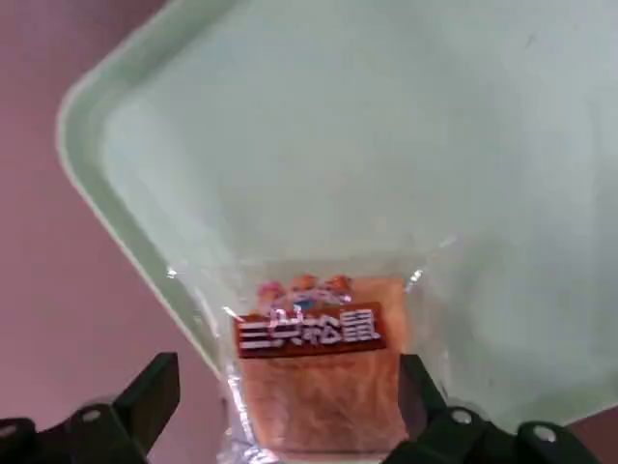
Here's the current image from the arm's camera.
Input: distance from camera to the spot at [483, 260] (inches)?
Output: 7.1 in.
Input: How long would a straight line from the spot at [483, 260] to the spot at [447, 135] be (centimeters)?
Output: 6.2 cm.
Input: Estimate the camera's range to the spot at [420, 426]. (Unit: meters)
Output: 0.109 m.
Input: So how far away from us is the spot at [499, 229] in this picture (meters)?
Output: 0.177 m.
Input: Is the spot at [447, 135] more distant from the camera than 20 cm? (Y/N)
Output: N.
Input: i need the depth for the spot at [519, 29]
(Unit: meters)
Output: 0.156 m.
